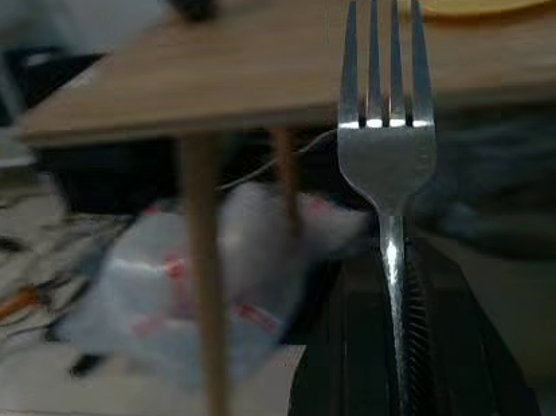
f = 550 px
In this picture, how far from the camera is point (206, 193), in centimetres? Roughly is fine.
That's 62 cm.
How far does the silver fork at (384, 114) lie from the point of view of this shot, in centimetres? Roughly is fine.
Approximately 12 cm.
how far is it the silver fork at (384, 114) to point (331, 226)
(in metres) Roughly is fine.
It comes to 1.10 m.
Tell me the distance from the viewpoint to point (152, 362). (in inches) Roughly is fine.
41 in or so.
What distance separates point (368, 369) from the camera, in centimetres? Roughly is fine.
The camera is 7 cm from point (368, 369).
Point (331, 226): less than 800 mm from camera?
no
